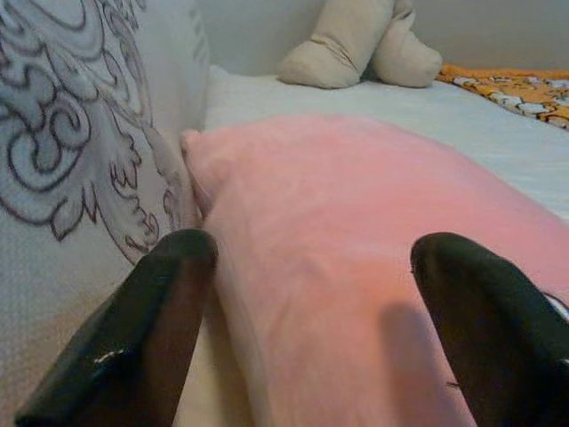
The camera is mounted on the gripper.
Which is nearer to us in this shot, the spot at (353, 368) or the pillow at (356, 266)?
the spot at (353, 368)

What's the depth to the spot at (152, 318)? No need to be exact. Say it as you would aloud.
six centimetres

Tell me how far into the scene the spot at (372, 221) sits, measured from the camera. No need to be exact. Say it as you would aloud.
eighteen centimetres

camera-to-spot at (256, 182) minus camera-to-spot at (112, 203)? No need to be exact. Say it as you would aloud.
nine centimetres

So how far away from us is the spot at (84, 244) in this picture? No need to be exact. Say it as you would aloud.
twelve centimetres

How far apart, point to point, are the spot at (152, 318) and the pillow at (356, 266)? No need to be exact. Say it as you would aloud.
ten centimetres

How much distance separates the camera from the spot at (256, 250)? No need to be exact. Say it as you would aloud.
twenty centimetres

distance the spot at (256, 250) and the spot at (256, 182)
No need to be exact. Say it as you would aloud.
six centimetres

